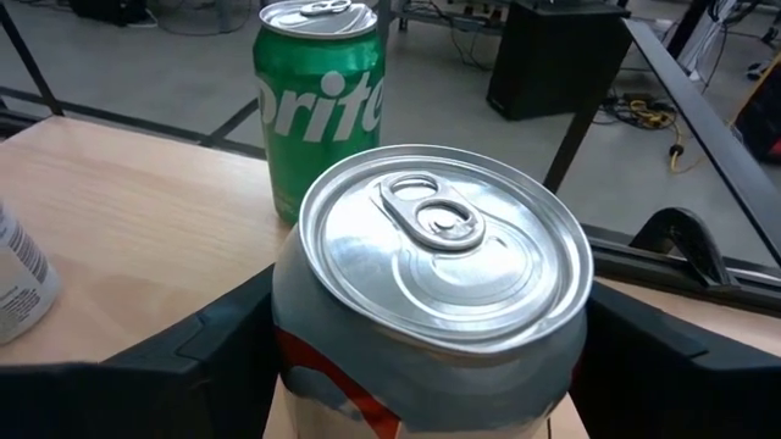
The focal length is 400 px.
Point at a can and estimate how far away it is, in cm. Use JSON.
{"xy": [435, 268], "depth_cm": 7.2}
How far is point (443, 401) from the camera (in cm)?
6.6
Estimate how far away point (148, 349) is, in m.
0.061
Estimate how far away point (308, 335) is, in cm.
7.1
